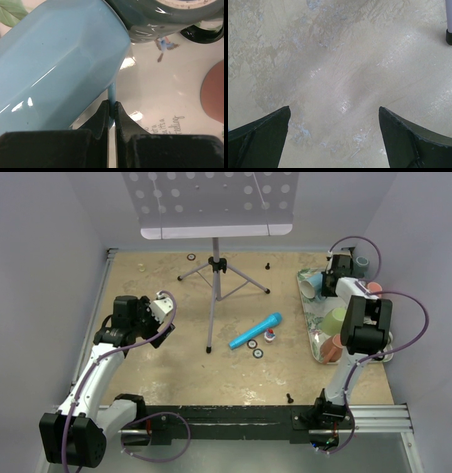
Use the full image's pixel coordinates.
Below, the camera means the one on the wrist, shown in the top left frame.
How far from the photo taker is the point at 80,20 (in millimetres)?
89

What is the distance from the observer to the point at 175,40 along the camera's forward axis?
0.169 metres

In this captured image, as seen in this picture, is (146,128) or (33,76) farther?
(146,128)

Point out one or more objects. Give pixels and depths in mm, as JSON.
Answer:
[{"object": "light blue mug", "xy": [43, 66], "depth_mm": 90}, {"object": "white printed tray", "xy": [158, 98], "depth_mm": 181}]

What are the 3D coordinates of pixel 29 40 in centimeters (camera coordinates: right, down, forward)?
(-4.8, -2.5, 8.8)

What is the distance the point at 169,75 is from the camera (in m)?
0.177

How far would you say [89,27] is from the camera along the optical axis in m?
0.091

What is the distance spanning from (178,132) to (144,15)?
163mm

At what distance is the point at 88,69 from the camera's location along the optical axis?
0.308 feet

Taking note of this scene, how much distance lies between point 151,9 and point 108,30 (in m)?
0.028

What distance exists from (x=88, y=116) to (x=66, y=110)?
7.8 cm

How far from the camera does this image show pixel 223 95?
0.155 metres

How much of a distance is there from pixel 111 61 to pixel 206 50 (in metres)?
0.138

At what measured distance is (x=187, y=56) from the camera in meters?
0.175

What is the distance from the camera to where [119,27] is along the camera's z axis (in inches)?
3.80

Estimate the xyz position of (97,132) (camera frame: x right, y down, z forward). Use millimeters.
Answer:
(-7, 24, 75)

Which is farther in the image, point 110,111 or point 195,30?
point 195,30

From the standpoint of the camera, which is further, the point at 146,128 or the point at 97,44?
the point at 146,128
